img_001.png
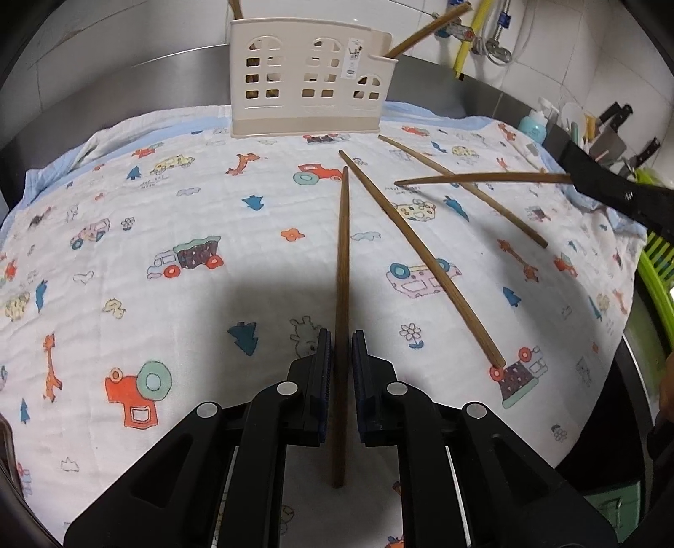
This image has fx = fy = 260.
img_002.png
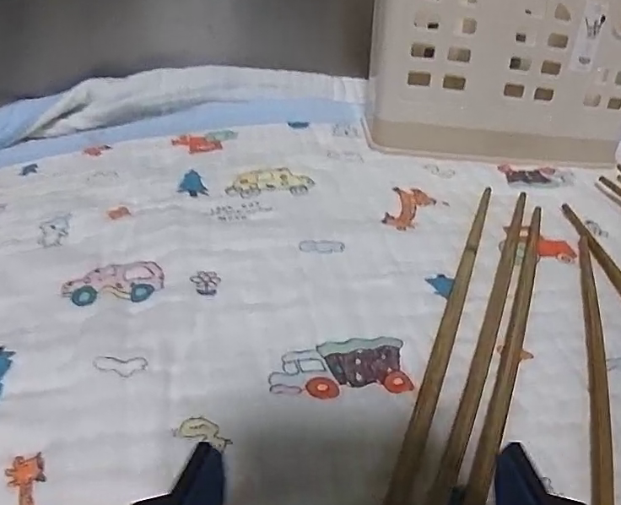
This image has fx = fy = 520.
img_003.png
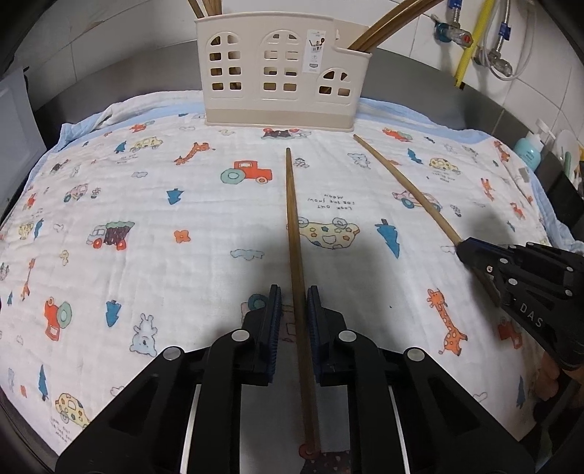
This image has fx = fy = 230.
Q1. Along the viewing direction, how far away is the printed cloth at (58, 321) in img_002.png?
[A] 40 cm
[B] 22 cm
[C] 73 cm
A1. B

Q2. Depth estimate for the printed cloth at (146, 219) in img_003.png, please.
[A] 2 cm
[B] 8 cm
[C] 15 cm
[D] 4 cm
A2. C

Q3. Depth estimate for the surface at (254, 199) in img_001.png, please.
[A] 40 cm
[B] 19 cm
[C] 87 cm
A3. B

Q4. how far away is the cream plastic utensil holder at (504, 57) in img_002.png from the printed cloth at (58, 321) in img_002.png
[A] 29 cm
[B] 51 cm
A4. A

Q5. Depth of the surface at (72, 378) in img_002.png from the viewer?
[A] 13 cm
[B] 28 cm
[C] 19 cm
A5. C

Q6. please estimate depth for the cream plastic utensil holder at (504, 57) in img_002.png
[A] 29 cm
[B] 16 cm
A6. A

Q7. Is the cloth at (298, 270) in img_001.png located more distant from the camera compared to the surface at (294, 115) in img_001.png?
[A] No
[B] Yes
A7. A

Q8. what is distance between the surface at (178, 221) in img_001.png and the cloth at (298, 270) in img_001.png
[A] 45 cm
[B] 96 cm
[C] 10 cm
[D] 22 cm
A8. C

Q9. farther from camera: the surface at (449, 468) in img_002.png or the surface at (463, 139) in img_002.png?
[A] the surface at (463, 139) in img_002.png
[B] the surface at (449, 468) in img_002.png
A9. A

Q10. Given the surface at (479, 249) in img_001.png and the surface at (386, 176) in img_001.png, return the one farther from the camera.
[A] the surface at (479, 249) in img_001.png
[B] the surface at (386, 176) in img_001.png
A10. B

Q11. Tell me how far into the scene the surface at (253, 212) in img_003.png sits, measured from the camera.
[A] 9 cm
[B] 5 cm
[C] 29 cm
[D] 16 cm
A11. D

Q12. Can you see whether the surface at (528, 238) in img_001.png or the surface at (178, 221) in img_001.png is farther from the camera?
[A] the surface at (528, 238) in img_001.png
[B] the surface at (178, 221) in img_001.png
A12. A

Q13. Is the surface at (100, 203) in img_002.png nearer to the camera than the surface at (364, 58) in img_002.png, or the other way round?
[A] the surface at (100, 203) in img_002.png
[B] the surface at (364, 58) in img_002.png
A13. A

